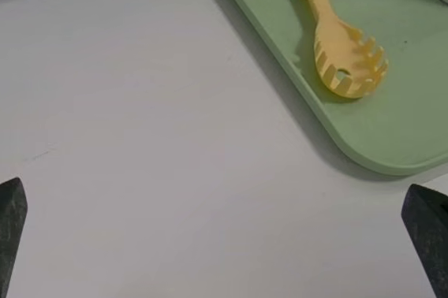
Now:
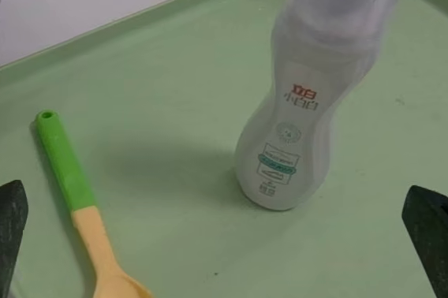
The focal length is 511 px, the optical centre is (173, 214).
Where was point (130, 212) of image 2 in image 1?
out of view
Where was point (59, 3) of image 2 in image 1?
out of view
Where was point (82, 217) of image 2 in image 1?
out of view
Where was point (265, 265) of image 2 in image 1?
[447, 42]
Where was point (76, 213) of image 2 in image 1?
out of view
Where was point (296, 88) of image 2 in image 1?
out of view
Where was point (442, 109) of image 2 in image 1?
out of view
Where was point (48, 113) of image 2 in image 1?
out of view
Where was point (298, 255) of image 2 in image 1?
out of view
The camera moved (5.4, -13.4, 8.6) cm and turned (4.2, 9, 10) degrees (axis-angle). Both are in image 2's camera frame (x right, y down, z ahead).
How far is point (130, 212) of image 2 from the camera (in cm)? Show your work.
Same point in image 1: out of view, so can't triangulate
Depth ≈ 27.3 cm
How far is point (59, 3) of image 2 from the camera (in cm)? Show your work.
Same point in image 1: out of view, so can't triangulate
Depth ≈ 36.7 cm
